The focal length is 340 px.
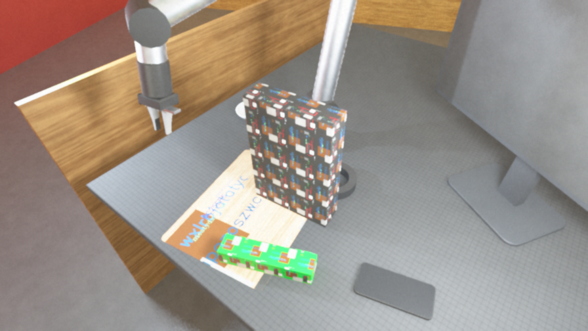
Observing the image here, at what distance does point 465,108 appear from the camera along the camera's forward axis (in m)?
0.845

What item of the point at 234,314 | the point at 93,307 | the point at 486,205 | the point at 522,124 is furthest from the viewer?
the point at 93,307

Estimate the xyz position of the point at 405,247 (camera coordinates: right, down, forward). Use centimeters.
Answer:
(23.7, 17.5, 72.8)

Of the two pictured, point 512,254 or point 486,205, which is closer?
point 512,254

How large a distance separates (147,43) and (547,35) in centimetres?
72.2

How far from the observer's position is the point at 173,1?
1.982 feet

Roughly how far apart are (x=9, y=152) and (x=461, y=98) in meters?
2.520

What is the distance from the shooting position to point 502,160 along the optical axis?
91.9 centimetres

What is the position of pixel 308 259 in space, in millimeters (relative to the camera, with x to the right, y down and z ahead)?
(29, 183, 667)

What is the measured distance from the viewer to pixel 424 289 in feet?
2.137

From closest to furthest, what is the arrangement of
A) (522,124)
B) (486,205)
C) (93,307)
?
1. (522,124)
2. (486,205)
3. (93,307)

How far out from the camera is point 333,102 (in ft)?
2.838

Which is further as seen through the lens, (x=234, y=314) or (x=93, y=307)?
(x=93, y=307)

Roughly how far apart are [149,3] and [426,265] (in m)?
0.723

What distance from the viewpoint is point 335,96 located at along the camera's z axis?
1160 mm

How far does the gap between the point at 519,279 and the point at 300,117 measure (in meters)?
0.534

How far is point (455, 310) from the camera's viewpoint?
63.0 centimetres

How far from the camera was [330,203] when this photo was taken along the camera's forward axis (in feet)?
2.411

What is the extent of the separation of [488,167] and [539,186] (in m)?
0.120

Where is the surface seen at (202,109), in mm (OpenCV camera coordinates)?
(-336, -206, 1256)

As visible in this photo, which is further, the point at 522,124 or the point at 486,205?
the point at 486,205

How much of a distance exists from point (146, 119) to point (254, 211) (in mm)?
530

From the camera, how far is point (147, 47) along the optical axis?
0.631 m
